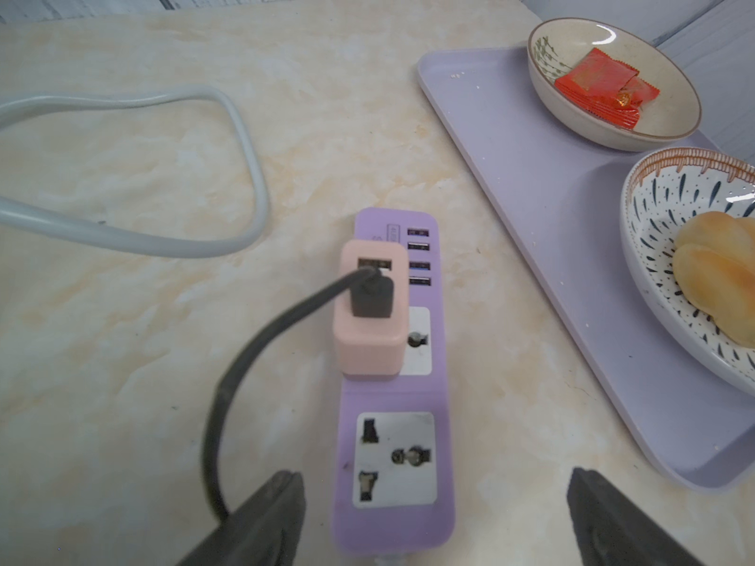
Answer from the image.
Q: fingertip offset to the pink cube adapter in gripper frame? 19 millimetres left, 16 millimetres up, 35 millimetres forward
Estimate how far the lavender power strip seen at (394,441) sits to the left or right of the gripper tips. 12 millimetres left
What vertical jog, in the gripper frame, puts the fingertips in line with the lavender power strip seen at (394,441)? 29 millimetres down
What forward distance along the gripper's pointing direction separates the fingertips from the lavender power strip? about 33 millimetres
